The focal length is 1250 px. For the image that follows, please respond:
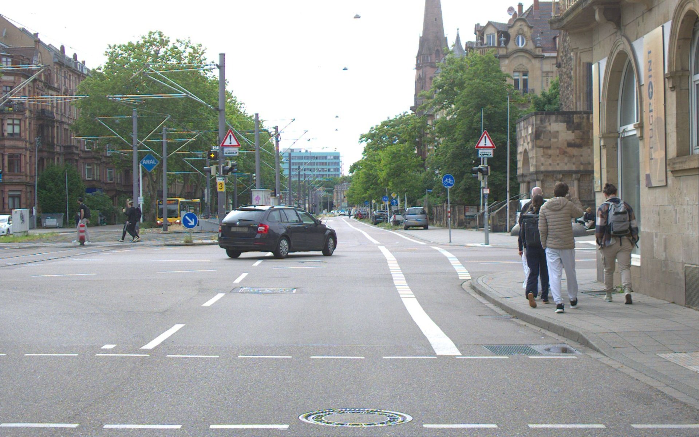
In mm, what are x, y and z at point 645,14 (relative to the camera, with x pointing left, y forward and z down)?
(-4520, 18883, -3009)

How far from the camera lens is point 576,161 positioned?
236 feet

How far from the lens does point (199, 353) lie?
41.2 ft

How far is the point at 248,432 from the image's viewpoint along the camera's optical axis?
319 inches

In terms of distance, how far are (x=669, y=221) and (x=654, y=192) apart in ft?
3.35

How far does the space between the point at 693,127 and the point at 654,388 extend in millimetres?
7250

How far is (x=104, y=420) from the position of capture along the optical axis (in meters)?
8.62

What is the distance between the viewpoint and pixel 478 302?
2084 centimetres

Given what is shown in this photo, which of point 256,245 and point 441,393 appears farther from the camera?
point 256,245

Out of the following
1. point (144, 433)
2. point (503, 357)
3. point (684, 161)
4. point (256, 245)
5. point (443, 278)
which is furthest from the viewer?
point (256, 245)

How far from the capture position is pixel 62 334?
14.3 metres

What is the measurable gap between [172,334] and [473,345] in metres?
3.58

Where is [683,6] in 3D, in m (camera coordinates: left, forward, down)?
(-4.52, 16.77, -2.77)

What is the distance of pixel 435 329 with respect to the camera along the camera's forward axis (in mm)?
15636

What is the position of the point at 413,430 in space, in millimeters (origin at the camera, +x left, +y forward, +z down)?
(-431, 8128, 1403)

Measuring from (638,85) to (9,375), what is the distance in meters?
13.1

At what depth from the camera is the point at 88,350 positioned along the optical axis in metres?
12.8

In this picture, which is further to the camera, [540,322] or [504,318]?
[504,318]

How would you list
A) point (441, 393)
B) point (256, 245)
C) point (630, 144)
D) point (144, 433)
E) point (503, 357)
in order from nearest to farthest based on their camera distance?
1. point (144, 433)
2. point (441, 393)
3. point (503, 357)
4. point (630, 144)
5. point (256, 245)

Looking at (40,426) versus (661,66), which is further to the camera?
(661,66)

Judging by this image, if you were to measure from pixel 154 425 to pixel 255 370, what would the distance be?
306 centimetres

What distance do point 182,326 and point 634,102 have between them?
9236 mm

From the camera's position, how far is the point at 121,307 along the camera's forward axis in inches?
715
